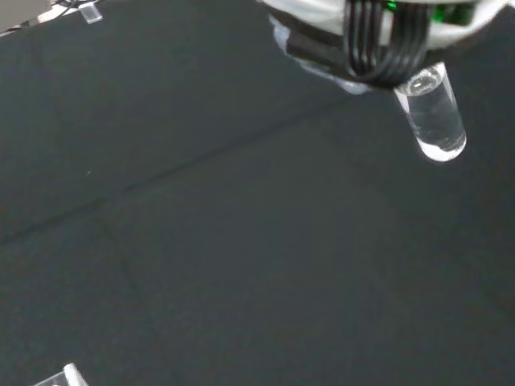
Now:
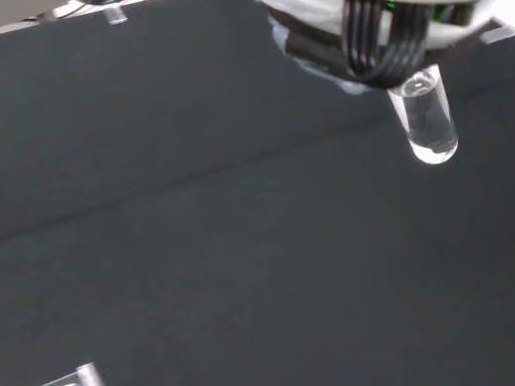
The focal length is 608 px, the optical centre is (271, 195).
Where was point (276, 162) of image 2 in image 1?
[259, 150]
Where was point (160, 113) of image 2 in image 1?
[140, 110]
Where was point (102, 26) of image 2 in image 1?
[81, 25]
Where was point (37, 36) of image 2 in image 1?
[16, 41]
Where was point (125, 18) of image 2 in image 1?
[103, 15]
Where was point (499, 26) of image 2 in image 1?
out of view
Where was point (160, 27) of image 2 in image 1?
[136, 24]
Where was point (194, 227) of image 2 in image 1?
[179, 222]
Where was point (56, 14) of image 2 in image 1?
[40, 20]
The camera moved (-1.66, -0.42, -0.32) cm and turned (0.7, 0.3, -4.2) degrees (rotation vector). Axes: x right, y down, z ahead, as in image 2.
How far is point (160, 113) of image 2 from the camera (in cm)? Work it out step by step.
Match in image 1: (140, 110)
Lens distortion: small
With the camera's turn undone = (140, 110) rotated by (-0.7, -0.3, 4.2) degrees = (143, 108)
Parallax in x = 143 - 160 = -17 px
Pixels from centre = 143 - 271 = -128 px
Depth = (focal length * move right - pixels from centre * move ahead) / parallax = (608 * (-1.66) - (-128) * (-0.32)) / (-17) = (-1009.28 - 40.96) / (-17) = -1050.24 / (-17) = 61.8 cm
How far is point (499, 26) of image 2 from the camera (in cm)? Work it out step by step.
Match in image 1: out of view, so can't triangulate
Estimated depth: about 72.2 cm
